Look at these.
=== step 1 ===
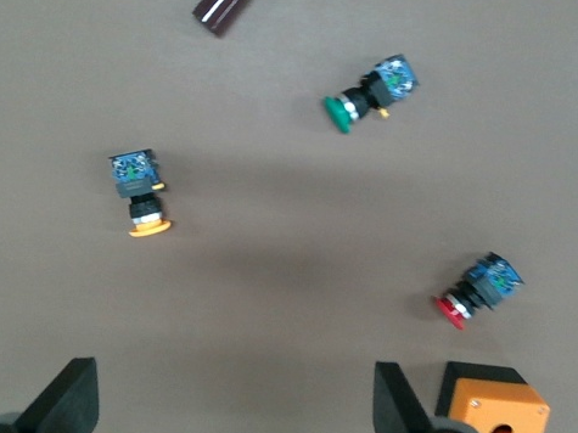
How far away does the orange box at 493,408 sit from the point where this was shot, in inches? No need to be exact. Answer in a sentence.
That's 18 in.
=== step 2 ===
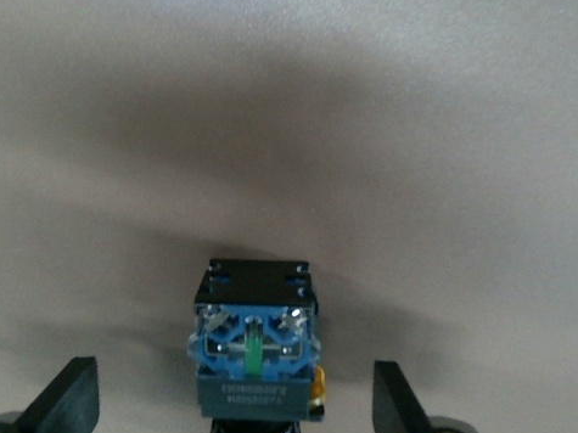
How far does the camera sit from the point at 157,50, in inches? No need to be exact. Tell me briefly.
5 in or so.
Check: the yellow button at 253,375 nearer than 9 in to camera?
yes
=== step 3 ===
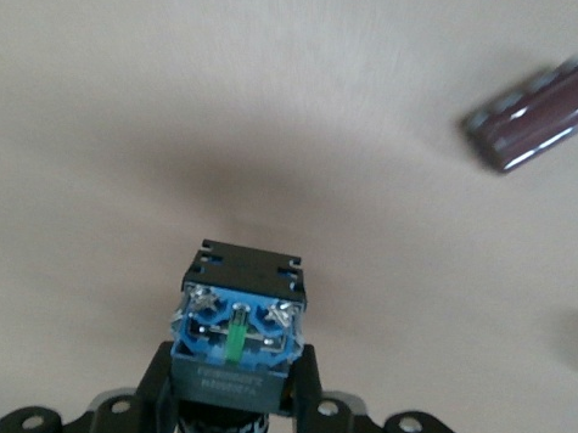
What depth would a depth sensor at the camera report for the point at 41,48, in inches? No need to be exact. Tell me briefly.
Around 8 in.
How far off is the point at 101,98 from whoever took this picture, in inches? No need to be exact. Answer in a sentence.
The point at 101,98 sits about 8 in away.
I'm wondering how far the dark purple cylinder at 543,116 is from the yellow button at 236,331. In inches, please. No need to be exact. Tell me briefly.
roughly 6 in
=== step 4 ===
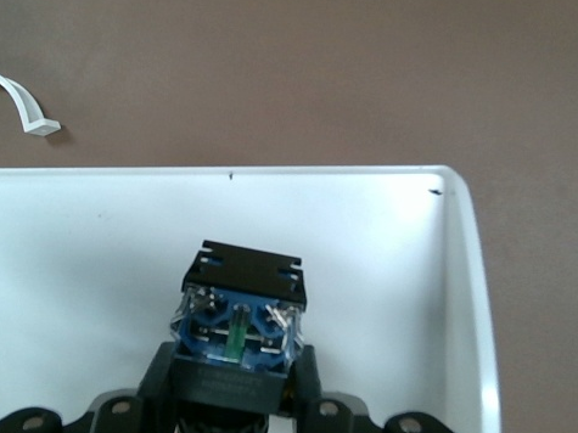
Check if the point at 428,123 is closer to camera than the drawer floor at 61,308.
no
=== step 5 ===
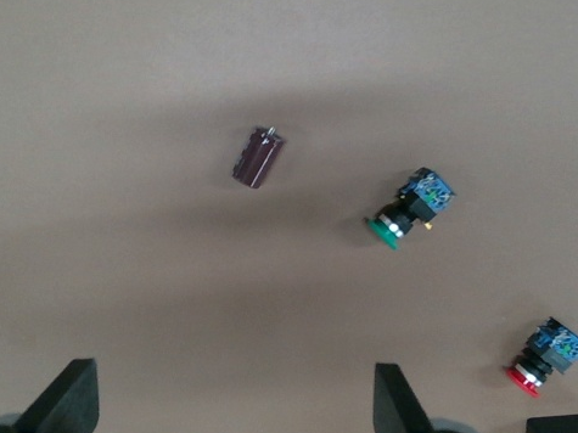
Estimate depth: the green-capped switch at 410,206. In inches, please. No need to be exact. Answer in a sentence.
That's 17 in.
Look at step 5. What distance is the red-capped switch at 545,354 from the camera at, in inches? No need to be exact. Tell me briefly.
19 in.
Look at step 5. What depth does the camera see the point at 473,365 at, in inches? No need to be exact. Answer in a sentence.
I'd estimate 21 in.
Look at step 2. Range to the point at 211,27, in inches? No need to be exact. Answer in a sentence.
The depth is 5 in.
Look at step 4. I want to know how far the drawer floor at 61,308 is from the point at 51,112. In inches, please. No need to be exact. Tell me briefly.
About 12 in, straight-line.
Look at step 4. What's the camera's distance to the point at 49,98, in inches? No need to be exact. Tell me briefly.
19 in from the camera.
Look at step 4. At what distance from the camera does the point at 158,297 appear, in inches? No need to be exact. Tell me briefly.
About 9 in.
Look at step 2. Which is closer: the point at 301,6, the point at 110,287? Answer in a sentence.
The point at 301,6 is closer.
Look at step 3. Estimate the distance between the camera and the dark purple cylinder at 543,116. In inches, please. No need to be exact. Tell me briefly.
Around 8 in.
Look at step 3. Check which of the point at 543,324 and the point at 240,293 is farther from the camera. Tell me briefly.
Looks like the point at 543,324.
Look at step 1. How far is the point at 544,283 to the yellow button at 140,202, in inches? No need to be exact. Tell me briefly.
~16 in
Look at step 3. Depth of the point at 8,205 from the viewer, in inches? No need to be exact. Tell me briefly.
About 9 in from the camera.
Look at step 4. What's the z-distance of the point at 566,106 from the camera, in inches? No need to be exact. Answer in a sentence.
I'd estimate 16 in.
